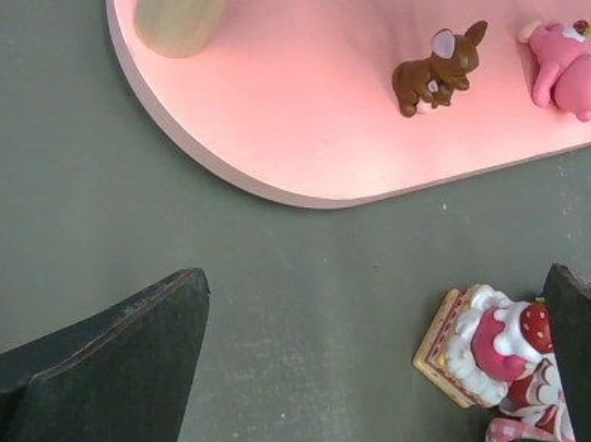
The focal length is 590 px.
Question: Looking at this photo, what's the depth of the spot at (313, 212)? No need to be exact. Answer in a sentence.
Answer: The spot at (313, 212) has a depth from the camera of 28 centimetres.

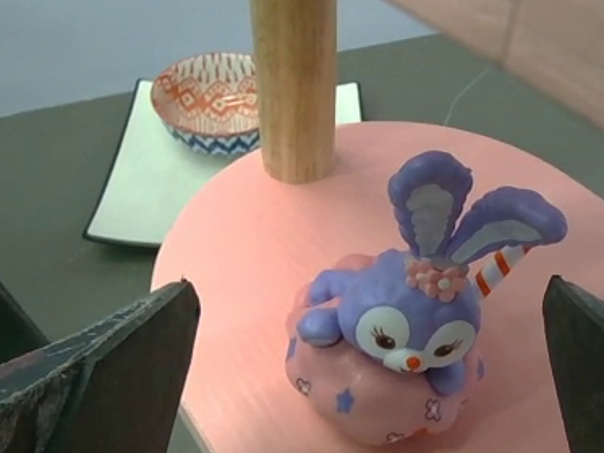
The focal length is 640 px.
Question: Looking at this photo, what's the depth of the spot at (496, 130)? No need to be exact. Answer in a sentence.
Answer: The spot at (496, 130) has a depth from the camera of 61 centimetres.

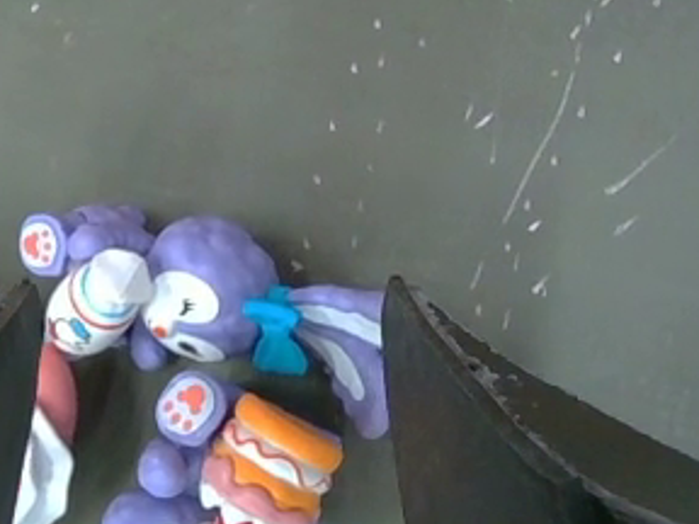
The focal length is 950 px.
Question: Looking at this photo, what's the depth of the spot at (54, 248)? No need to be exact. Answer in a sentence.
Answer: The spot at (54, 248) has a depth from the camera of 21 centimetres.

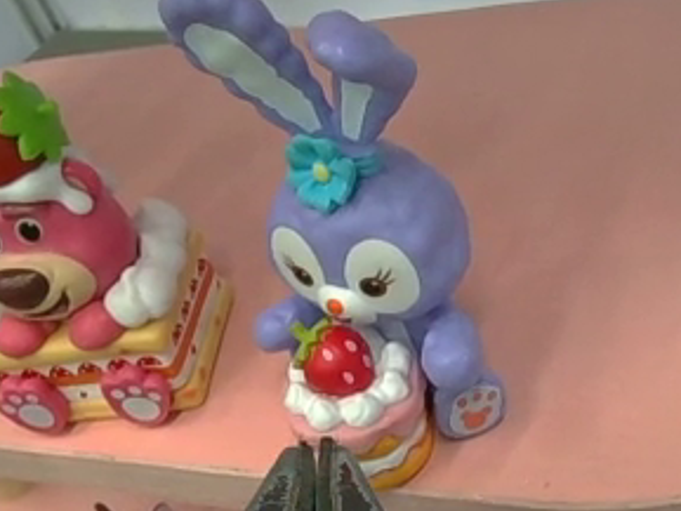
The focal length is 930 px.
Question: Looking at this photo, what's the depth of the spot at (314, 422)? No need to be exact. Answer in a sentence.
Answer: The spot at (314, 422) has a depth from the camera of 16 centimetres.

